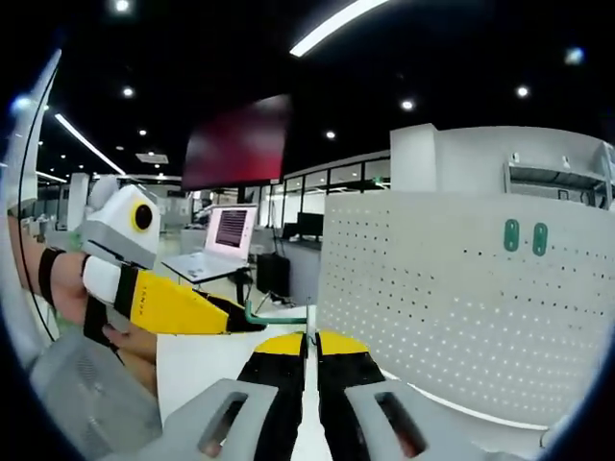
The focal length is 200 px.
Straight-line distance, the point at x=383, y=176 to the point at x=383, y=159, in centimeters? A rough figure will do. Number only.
33

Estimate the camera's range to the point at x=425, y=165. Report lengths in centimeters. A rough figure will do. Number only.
223

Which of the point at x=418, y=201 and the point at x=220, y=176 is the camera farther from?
point at x=220, y=176

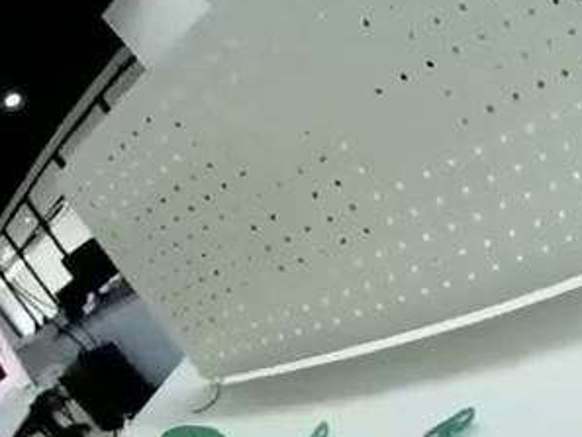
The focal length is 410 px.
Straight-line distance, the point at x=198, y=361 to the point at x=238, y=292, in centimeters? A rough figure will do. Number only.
15

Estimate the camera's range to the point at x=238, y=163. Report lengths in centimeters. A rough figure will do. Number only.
40

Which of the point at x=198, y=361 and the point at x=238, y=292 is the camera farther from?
point at x=198, y=361

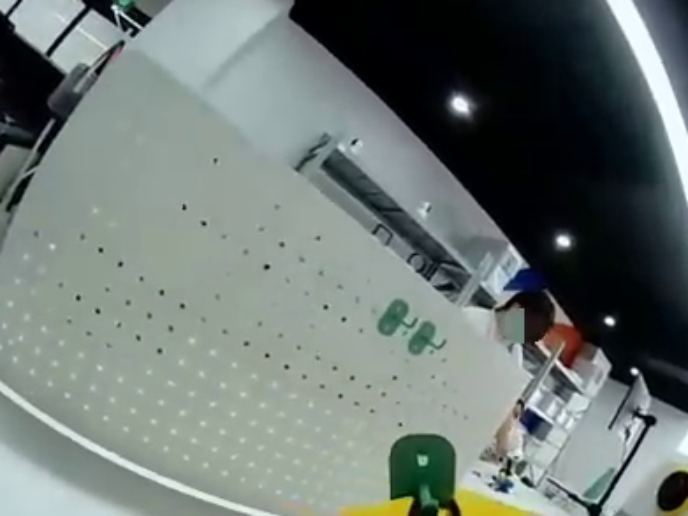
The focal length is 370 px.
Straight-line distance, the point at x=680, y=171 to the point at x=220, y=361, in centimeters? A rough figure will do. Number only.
214

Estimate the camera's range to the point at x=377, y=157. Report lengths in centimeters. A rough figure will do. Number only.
302

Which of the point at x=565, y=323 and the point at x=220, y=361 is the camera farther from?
point at x=565, y=323

